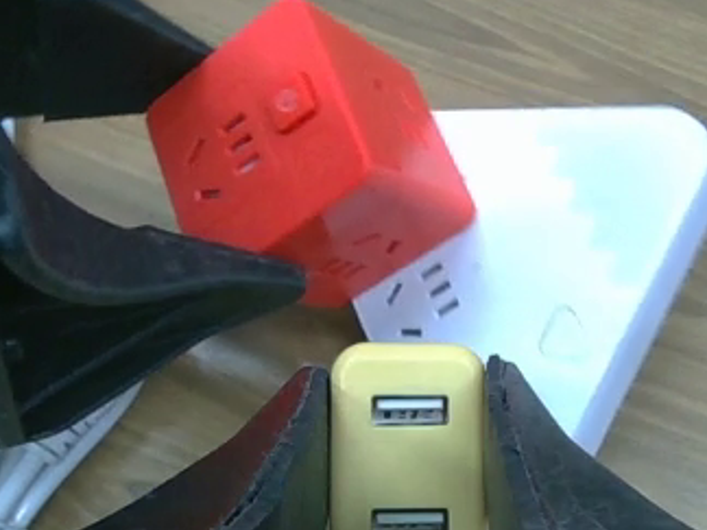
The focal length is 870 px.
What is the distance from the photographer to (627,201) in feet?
0.77

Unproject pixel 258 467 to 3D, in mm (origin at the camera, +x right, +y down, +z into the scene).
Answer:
(-11, 23, 99)

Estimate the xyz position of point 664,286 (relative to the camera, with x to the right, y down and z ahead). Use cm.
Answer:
(8.7, 0.6, 23.3)

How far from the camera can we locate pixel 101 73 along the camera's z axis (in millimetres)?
232

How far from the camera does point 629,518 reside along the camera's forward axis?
0.262 ft

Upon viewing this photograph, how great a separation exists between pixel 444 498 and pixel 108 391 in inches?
4.17

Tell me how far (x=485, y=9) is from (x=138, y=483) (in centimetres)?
22.1

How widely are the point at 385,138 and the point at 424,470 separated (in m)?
0.11

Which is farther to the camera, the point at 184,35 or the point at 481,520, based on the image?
the point at 184,35

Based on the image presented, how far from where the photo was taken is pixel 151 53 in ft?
0.76

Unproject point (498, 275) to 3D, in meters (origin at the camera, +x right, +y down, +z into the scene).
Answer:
(0.042, 0.003, 0.246)

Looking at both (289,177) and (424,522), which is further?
(289,177)

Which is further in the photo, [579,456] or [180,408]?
[180,408]

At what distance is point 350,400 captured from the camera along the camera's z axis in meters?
0.14

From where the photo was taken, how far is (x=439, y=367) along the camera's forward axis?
0.460ft

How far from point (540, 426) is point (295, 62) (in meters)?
0.14

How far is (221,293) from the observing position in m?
0.21

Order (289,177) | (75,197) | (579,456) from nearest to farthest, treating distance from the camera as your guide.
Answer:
(579,456) < (289,177) < (75,197)

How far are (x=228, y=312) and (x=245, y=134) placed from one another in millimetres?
47

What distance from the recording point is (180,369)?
0.992ft

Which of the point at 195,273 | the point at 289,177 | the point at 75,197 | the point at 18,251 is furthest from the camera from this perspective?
the point at 75,197

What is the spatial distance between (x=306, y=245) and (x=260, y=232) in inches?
0.49

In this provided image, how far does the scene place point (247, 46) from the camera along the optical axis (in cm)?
23.2
